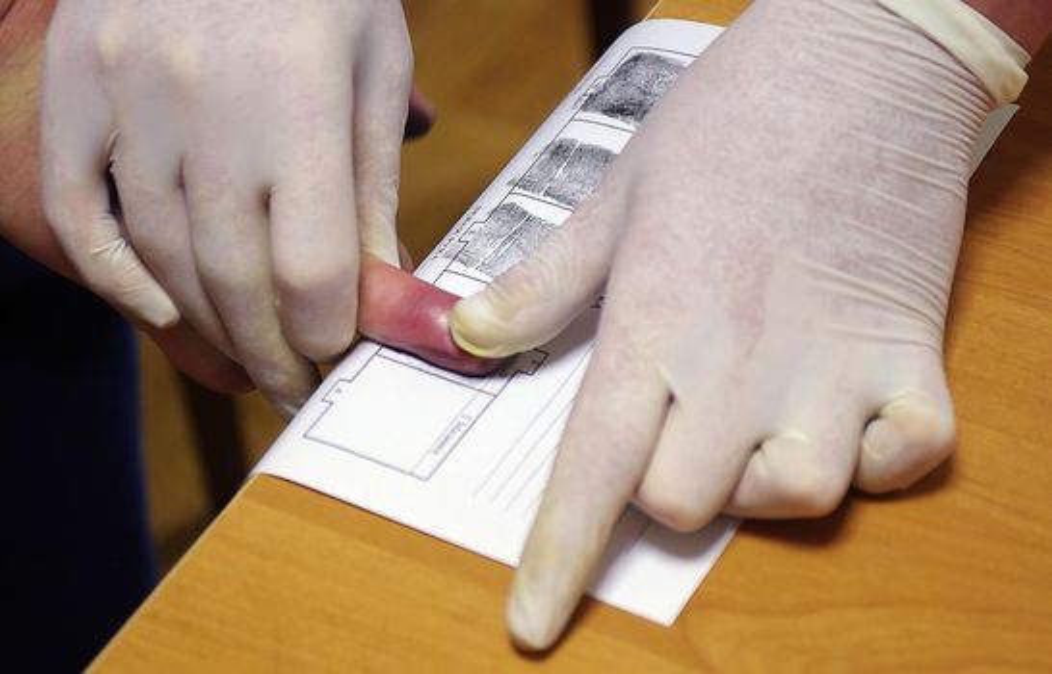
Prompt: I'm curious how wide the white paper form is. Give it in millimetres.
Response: 124

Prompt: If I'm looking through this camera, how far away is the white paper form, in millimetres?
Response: 642

